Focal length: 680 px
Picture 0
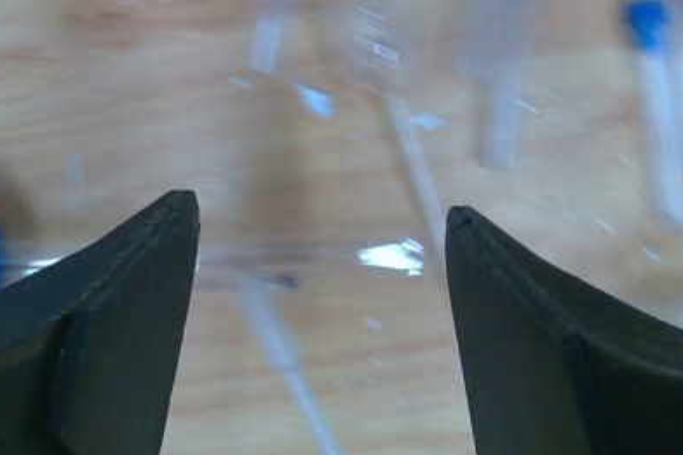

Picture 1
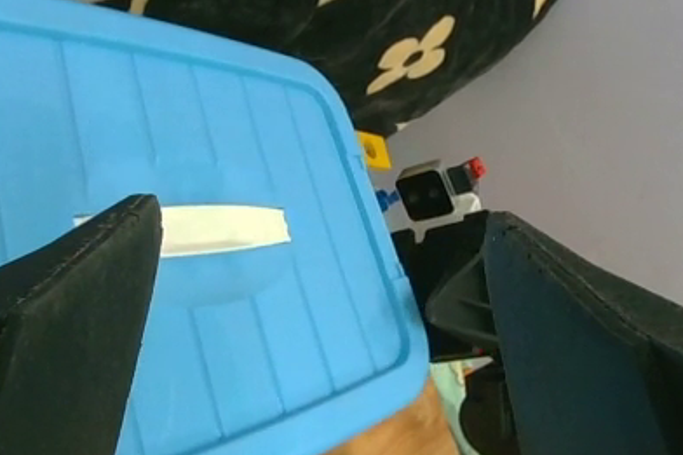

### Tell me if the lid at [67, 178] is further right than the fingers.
No

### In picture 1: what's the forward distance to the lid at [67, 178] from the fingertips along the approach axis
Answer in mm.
Roughly 71 millimetres

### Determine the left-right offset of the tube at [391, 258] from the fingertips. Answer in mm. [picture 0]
25 millimetres to the right

